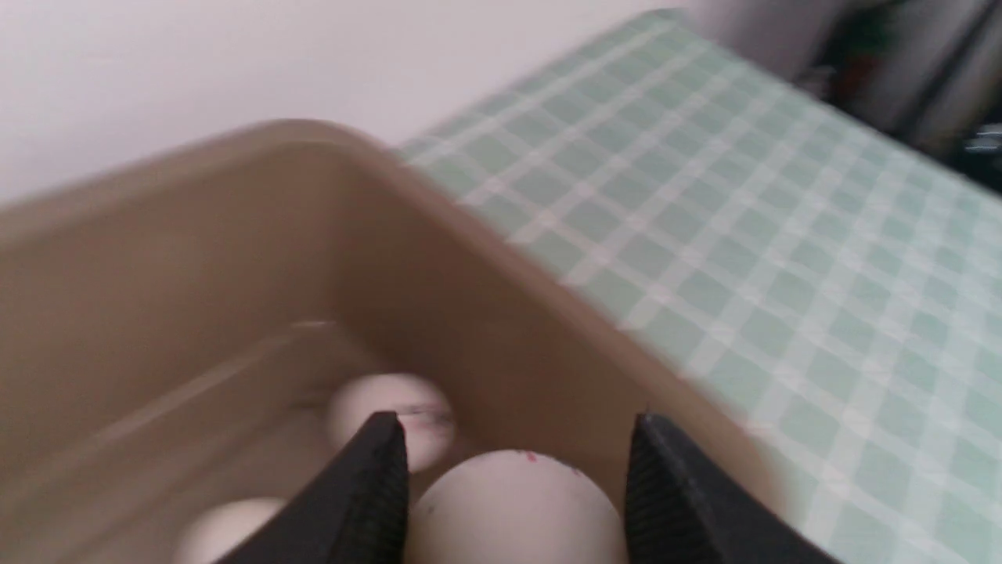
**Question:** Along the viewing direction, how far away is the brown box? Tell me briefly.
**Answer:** The camera is 0.262 m from the brown box.

